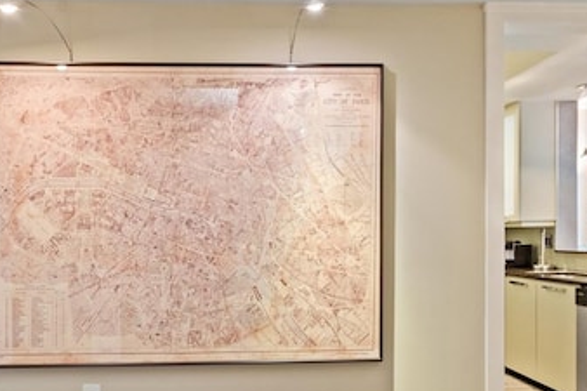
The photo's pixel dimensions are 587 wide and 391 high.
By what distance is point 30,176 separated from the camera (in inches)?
107

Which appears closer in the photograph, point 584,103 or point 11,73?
point 11,73

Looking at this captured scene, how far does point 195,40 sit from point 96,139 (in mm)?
707

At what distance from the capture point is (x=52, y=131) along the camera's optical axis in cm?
275

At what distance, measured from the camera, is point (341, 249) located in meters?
2.92

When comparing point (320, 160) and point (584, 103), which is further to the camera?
point (584, 103)

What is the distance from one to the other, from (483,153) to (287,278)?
1193 millimetres

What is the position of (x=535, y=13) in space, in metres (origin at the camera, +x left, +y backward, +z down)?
(-1.22, -3.17, -0.91)

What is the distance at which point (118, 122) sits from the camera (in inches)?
111

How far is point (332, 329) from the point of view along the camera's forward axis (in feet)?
9.44

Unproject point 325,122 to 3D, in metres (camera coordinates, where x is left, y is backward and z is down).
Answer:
(-0.15, -2.95, -0.36)

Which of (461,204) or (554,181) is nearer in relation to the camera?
(461,204)

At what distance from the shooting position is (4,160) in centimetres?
270

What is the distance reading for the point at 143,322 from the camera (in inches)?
108

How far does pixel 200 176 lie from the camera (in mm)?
2841

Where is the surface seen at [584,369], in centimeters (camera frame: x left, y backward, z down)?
(-202, -409, 123)

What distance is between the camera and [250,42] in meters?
2.98

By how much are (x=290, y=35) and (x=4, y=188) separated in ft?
5.32

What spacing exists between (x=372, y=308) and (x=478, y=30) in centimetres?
152

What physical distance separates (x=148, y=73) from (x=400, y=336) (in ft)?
6.05

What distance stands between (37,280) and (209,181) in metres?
0.98
